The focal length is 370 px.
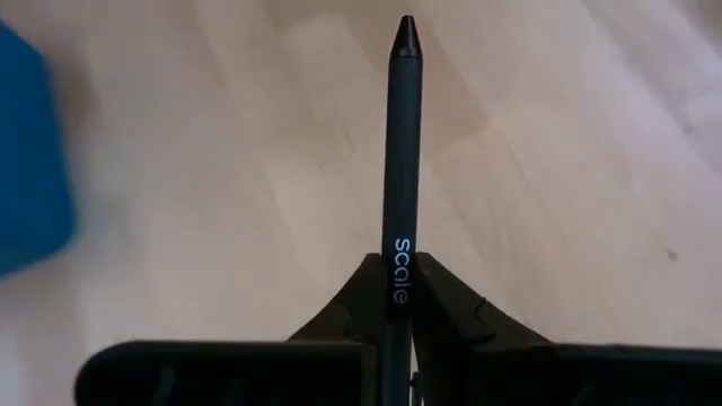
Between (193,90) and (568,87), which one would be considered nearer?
(568,87)

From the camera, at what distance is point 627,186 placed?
20.3 centimetres

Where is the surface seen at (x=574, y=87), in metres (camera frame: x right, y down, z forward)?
(0.127, -0.072, 0.219)

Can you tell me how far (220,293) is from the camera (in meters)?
0.21

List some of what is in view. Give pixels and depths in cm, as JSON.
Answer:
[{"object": "black pen", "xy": [402, 147], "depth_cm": 9.7}]

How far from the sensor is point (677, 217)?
0.20m

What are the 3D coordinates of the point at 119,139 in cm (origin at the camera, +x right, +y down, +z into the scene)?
(-16.7, -4.6, 24.6)

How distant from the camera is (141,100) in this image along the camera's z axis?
251 mm

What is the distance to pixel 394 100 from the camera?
9.8 centimetres

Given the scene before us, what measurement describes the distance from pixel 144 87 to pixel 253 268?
0.15 m

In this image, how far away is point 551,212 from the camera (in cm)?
20.4

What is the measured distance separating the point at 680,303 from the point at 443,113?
6.36 inches

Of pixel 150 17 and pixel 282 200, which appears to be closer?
pixel 282 200

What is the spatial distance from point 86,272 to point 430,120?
0.23 m

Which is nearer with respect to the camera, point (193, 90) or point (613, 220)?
point (613, 220)

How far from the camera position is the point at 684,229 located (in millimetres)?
194

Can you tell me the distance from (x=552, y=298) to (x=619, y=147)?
0.10 m

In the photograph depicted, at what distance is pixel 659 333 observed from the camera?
0.604ft
